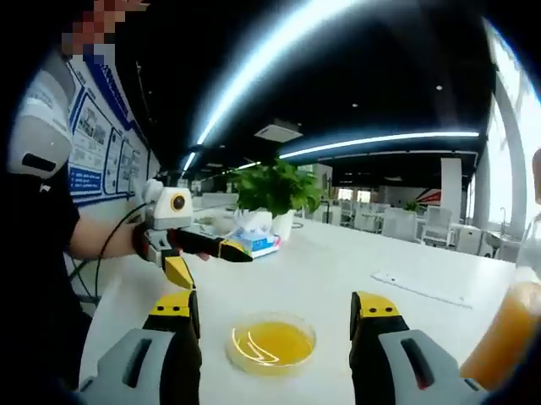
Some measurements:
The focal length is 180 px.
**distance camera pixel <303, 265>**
Measured from the camera, pixel <303, 265> is 46.0 cm away.

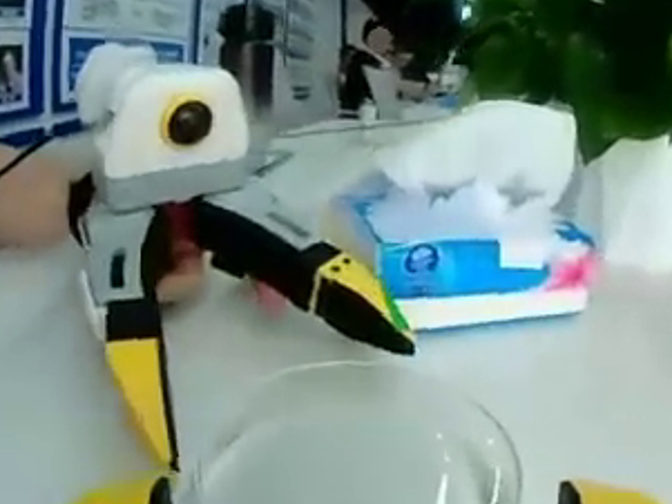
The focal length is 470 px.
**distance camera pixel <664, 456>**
Measured from the camera, pixel <664, 456> is 14.7 cm away.

